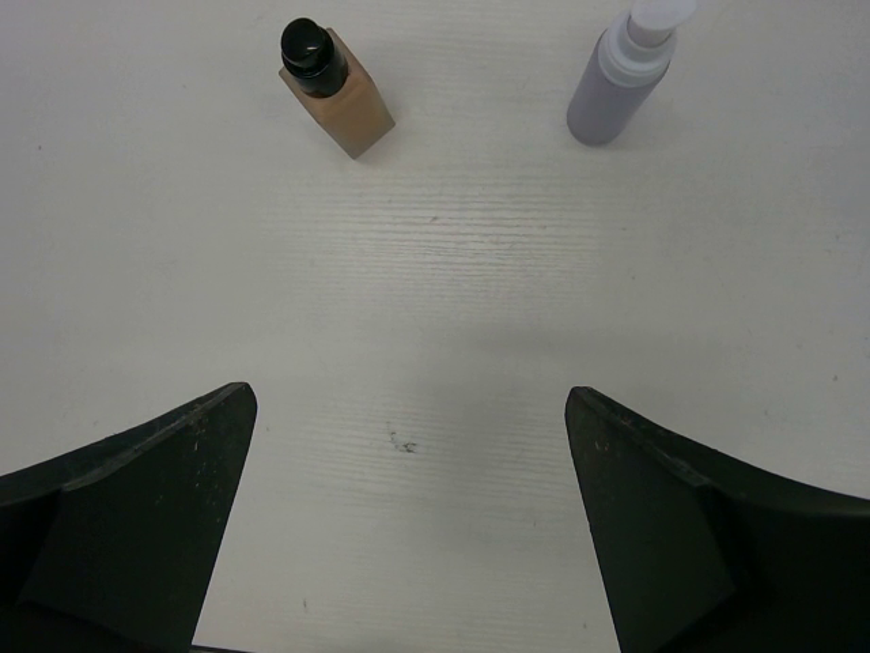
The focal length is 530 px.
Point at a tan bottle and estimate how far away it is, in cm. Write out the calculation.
Pixel: (324, 75)
Edges: (305, 105), (357, 62)
Size in the image = sqrt((357 - 305)^2 + (105 - 62)^2) = 67 px
Real size ≈ 2.9 cm
Depth = focal length * real size / size in the image = 530 * 2.9 / 67 = 22.9 cm
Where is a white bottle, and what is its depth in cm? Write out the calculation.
Pixel: (632, 53)
Edges: (594, 51), (659, 81)
Size in the image = sqrt((659 - 594)^2 + (81 - 51)^2) = 72 px
Real size ≈ 2.8 cm
Depth = focal length * real size / size in the image = 530 * 2.8 / 72 = 20.6 cm
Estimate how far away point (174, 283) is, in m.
0.31
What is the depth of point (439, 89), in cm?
28.9
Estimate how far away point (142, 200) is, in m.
0.31
